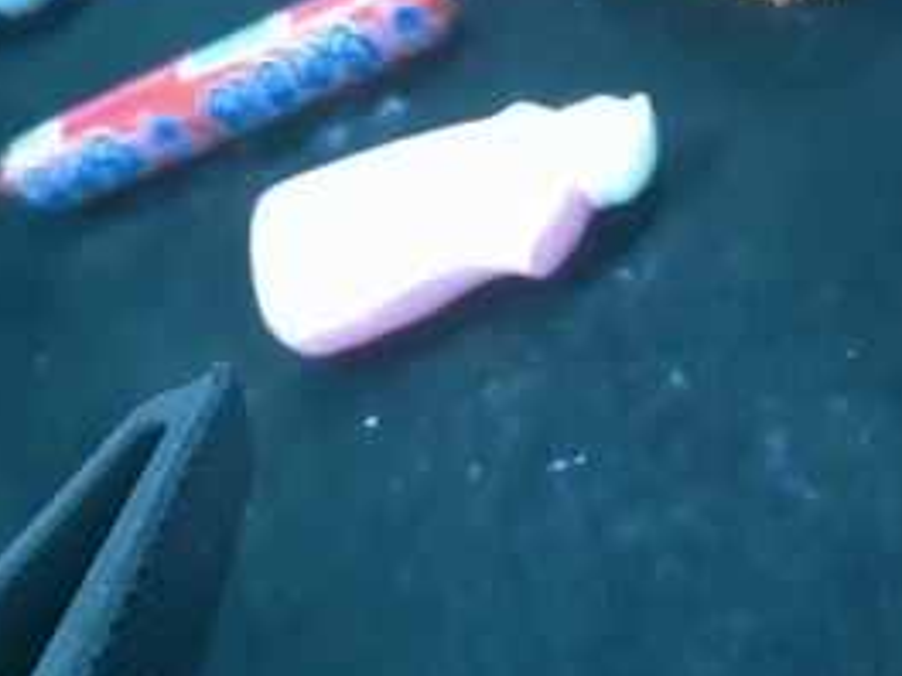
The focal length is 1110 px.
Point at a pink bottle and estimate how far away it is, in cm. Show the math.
Pixel: (421, 213)
Edge pixels: (255, 288), (658, 137)
Apparent size = √((658 − 255)² + (288 − 137)²) = 430 px
Physical size ≈ 12.1 cm
Distance = focal length × physical size / apparent size = 1110 × 12.1 / 430 = 31.2 cm
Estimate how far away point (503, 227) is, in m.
0.297
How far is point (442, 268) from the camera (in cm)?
30.2
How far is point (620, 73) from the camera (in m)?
0.335
